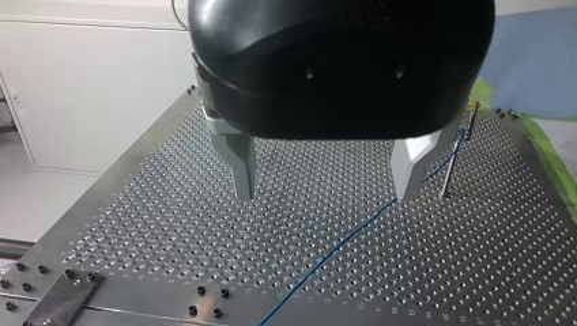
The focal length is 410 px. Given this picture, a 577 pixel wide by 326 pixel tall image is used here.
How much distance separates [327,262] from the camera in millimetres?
562

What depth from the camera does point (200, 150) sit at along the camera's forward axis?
0.813 meters

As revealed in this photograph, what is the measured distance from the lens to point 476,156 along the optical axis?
2.687ft

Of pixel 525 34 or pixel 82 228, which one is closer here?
pixel 82 228

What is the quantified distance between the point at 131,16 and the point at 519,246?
1.527m

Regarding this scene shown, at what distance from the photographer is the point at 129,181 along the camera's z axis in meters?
0.714

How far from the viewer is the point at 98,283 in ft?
1.709

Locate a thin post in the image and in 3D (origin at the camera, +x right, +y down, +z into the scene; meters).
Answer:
[451, 166], at (0.257, -0.015, 0.675)

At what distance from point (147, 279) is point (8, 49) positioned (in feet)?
5.374

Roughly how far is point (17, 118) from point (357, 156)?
172.3cm

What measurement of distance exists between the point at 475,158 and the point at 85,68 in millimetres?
1508

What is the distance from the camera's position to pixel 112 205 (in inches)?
25.83

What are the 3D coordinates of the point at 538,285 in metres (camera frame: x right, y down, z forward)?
(0.316, 0.143, 0.536)

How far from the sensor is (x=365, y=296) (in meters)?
0.514

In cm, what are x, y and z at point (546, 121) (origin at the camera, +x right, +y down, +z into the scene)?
(59.0, -12.7, 96.7)

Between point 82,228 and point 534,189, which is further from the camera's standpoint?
point 534,189

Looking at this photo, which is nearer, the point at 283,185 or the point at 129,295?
the point at 129,295

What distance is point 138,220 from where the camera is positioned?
62.6 cm
